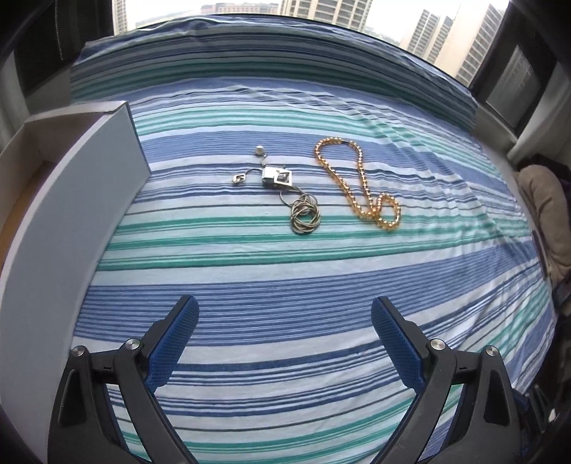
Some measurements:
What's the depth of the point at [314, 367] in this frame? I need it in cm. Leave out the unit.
15.5
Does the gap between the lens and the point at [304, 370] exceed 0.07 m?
Yes.
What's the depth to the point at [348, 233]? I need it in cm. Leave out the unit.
21.9
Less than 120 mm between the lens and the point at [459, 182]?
No.
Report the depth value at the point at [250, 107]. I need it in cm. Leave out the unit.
30.4
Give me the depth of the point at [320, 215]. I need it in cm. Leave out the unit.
22.5
